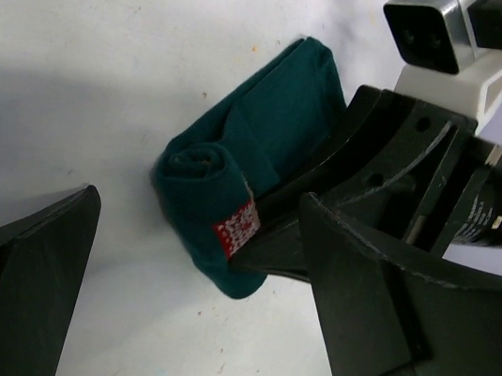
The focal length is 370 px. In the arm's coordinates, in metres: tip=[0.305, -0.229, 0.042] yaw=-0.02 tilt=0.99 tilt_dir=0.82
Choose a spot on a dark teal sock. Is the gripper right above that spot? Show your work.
Dark teal sock: at (236, 148)
Going straight down, the gripper lands at: (160, 186)
Offset right in the picture ≈ 0.047 m
Offset up in the picture ≈ 0.011 m
Picture right, in the arm's axes = (cos(yaw), sin(yaw)) = (cos(-0.02), sin(-0.02)) = (1.000, -0.020)
Picture up, in the arm's axes = (-sin(yaw), cos(yaw)) = (0.020, 1.000)
Move = offset right × picture right + offset up × picture up = 0.047 × (1.000, -0.020) + 0.011 × (0.020, 1.000) = (0.047, 0.010) m
Goal = tip + move = (0.305, -0.229) + (0.047, 0.010) = (0.352, -0.219) m
Distance to move = √(0.047² + 0.010²) = 0.048 m
Lined up (within 0.02 m)? 0.048 ≥ 0.02, so no
